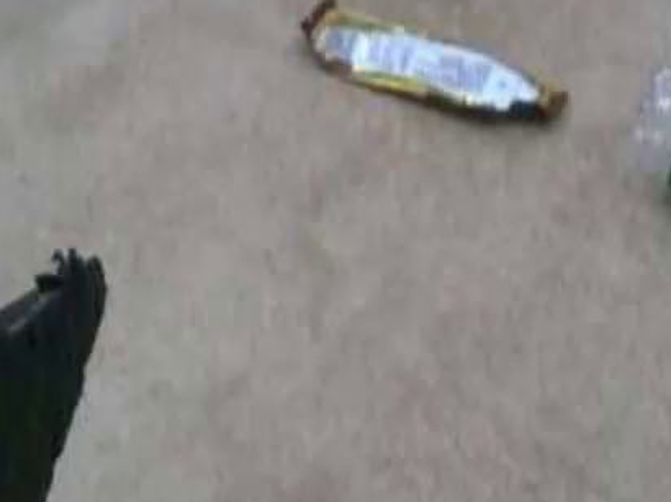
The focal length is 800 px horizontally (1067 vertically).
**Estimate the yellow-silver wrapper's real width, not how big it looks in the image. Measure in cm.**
Roughly 4.6 centimetres

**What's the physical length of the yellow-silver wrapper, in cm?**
Roughly 20.6 centimetres

